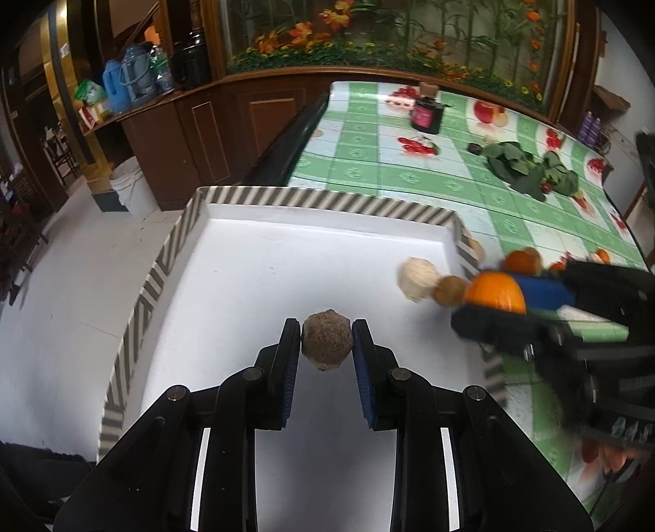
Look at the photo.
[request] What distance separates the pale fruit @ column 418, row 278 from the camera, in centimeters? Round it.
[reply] 17 centimeters
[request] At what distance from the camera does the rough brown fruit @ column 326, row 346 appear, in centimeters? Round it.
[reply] 11 centimeters
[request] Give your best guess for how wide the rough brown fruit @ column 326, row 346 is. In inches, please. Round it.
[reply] 1 inch
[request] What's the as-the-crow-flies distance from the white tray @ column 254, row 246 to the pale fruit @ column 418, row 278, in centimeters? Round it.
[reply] 13 centimeters
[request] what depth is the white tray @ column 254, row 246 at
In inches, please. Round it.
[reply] 8 inches
